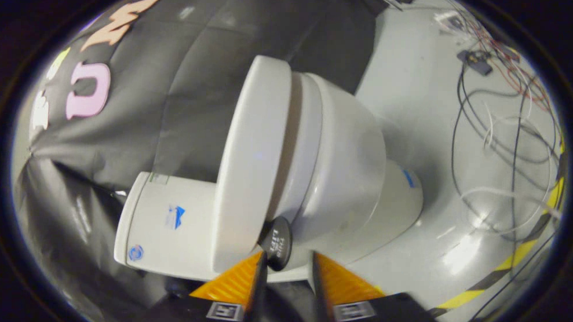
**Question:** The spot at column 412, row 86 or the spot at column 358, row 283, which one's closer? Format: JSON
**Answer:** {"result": "spot at column 358, row 283"}

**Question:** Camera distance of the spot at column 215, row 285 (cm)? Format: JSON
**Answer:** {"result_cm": 8.3}

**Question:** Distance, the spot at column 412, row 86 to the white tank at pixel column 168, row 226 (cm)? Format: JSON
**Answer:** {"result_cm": 77.2}

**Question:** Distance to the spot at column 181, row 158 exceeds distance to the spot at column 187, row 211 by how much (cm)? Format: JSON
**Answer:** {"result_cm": 24.9}

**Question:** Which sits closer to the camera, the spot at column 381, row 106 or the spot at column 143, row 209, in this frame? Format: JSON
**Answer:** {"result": "spot at column 143, row 209"}

